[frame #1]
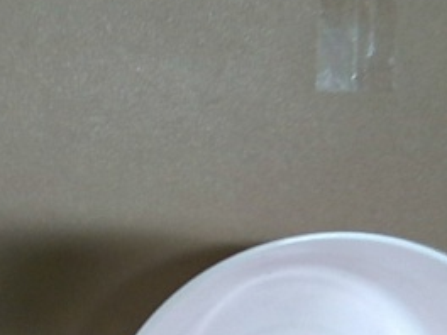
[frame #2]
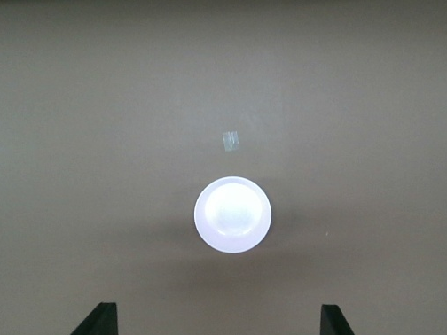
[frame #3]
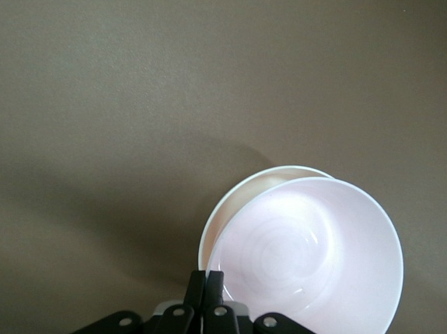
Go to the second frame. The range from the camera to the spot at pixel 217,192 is 0.573 m.
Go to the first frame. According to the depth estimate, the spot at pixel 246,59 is 0.191 m from the camera.
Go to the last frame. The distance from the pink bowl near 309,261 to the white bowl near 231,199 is 0.072 m.
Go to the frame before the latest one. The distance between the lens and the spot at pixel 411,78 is 0.553 m.
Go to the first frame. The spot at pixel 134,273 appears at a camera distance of 0.186 m.
